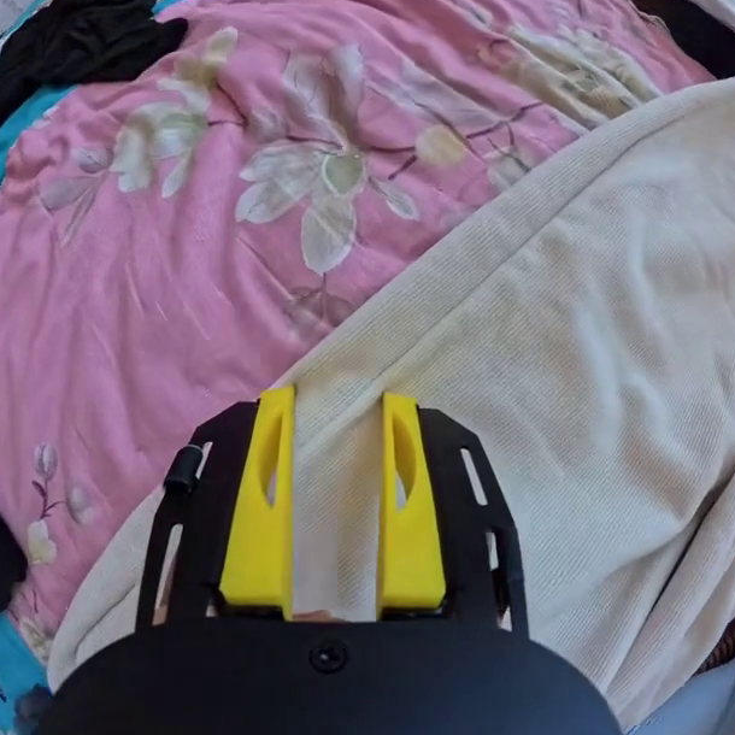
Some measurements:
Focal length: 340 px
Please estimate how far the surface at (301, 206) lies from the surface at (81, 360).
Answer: I get 6.9 inches.
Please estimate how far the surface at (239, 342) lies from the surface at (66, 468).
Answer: I get 6.3 inches.
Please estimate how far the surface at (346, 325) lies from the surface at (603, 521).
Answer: I get 6.7 inches.
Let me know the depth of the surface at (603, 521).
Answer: The surface at (603, 521) sits about 5.7 inches away.
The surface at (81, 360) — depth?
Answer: Roughly 6.9 inches.
